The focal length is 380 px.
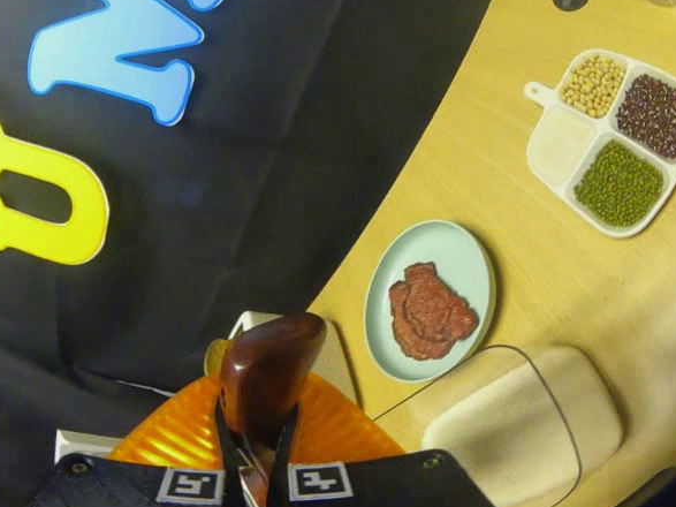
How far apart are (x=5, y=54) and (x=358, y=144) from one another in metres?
0.65

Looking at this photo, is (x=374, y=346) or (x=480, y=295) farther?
(x=374, y=346)

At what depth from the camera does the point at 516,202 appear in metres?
0.36

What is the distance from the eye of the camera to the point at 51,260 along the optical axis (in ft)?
1.98

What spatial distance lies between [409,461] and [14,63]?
2.388ft

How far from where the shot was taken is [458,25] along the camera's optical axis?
0.43m

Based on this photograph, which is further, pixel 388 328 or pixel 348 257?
pixel 348 257

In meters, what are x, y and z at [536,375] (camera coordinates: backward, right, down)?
(-0.297, 0.194, 0.133)

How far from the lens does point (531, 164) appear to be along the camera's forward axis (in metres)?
0.34

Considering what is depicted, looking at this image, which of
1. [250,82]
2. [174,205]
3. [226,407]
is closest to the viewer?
[226,407]

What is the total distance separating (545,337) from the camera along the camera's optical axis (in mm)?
299

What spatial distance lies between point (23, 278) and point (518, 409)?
931 millimetres

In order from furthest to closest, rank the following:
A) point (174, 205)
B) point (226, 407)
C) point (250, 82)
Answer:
1. point (174, 205)
2. point (250, 82)
3. point (226, 407)

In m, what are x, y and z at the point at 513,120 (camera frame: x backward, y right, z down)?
(-0.366, 0.211, -0.160)

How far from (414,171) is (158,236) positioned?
0.47 metres

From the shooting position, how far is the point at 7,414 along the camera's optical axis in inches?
27.86

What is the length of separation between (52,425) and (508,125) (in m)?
1.36

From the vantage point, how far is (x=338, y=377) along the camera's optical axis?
0.51 metres

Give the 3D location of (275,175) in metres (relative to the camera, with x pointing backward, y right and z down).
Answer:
(-0.600, -0.103, -0.148)

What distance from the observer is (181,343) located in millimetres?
791

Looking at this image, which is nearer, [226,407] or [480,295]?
[226,407]

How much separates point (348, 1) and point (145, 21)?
29.6cm

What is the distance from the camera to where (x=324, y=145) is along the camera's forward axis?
1.865ft
